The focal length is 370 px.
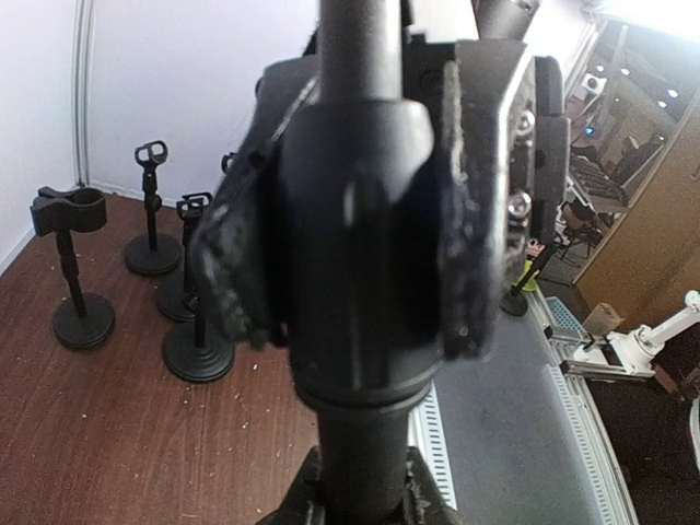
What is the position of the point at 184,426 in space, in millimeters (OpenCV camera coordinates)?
(-238, 206, 433)

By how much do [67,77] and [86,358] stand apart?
59.3cm

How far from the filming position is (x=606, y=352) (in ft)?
2.90

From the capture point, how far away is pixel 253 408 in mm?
492

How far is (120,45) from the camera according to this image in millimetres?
558

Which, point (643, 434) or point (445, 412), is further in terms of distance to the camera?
point (643, 434)

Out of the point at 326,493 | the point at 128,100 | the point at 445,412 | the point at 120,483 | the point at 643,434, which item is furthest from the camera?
the point at 643,434

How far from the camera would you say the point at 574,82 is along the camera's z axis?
2.011 ft

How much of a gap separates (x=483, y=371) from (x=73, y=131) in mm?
1055

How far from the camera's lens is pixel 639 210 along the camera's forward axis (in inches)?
90.97

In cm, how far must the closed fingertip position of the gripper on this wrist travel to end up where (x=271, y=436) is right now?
43.1

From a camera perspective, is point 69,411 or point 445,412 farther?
point 445,412

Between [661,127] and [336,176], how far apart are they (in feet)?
11.68

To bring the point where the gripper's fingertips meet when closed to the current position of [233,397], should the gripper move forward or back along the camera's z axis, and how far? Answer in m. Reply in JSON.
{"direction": "forward", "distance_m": 0.400}

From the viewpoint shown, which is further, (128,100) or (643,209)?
(643,209)

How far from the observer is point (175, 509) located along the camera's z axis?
34.6 centimetres

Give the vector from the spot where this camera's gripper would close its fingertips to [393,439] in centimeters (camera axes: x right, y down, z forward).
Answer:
(0.5, -2.4, -3.3)

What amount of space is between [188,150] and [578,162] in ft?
2.92

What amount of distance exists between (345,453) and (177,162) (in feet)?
2.83

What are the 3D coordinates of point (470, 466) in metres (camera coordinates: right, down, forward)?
(0.180, 0.312, 0.524)

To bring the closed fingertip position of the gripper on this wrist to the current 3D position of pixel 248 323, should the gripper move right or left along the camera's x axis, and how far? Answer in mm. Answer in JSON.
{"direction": "left", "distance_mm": 19}

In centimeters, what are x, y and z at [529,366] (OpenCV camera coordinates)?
(38.2, 20.8, 74.9)

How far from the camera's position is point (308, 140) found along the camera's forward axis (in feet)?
0.16

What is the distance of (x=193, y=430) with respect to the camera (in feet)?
1.42

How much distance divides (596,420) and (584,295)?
8.201 feet

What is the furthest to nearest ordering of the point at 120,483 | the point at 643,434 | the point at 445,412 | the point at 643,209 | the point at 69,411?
1. the point at 643,209
2. the point at 643,434
3. the point at 445,412
4. the point at 69,411
5. the point at 120,483

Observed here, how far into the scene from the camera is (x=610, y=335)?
3.048ft
